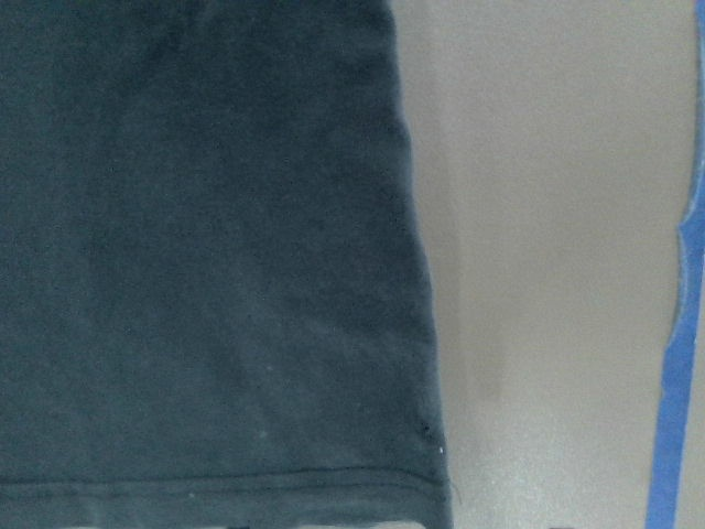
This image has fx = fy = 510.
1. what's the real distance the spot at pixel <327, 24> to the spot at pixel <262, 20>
Estimated: 2.1 cm.
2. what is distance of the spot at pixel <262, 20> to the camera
It's roughly 15.9 cm from the lens.
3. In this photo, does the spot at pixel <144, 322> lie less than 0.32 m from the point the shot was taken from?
Yes
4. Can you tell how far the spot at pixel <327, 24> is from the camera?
About 15.8 cm.
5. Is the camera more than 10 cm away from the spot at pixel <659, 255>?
Yes
